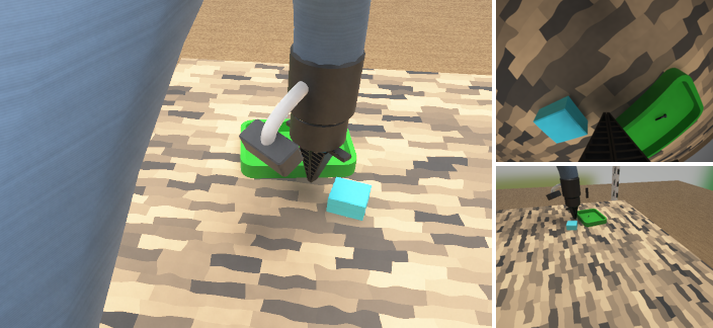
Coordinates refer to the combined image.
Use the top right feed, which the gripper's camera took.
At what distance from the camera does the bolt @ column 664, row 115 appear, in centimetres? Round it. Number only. 14
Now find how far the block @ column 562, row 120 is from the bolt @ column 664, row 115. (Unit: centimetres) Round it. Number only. 13
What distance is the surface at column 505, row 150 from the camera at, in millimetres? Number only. 165
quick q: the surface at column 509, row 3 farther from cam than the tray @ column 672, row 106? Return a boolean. false
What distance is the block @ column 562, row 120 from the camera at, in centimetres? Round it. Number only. 10
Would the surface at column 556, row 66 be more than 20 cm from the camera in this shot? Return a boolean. false
